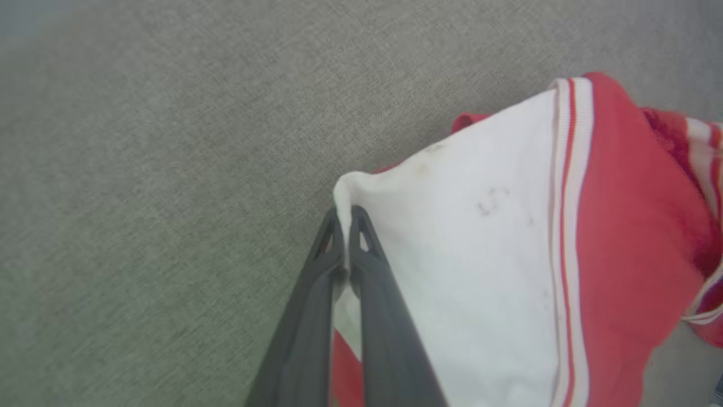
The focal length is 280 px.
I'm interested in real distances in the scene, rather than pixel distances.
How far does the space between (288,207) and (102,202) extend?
0.077 meters

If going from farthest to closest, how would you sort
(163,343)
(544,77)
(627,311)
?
1. (544,77)
2. (627,311)
3. (163,343)

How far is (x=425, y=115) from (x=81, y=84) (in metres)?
0.162

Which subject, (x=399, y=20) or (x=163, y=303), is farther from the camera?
(x=399, y=20)

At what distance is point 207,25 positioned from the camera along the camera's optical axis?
13.2 cm

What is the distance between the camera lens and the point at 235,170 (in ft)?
0.404

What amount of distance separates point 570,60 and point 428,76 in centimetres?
10.3

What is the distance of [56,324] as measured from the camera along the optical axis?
10.2 cm

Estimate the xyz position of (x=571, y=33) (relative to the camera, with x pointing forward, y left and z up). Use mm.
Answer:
(175, -140, 108)

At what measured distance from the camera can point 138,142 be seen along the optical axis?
0.118 m

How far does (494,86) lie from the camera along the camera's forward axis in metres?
0.156

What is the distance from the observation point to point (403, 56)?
14.7 centimetres

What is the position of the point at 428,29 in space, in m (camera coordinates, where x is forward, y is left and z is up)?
(0.153, -0.039, 0.093)

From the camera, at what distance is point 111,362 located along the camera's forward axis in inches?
4.09

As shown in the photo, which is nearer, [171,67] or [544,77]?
[171,67]

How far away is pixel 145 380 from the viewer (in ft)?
0.346

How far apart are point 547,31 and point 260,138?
0.188 m

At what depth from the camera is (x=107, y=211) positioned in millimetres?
111

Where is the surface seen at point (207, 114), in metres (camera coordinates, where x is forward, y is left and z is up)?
(0.125, 0.070, 0.037)

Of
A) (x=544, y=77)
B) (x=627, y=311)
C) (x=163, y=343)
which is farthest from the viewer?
(x=544, y=77)

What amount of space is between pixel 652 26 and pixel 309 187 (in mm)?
293

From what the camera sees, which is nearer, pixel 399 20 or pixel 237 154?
pixel 237 154

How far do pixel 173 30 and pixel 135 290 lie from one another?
120 mm
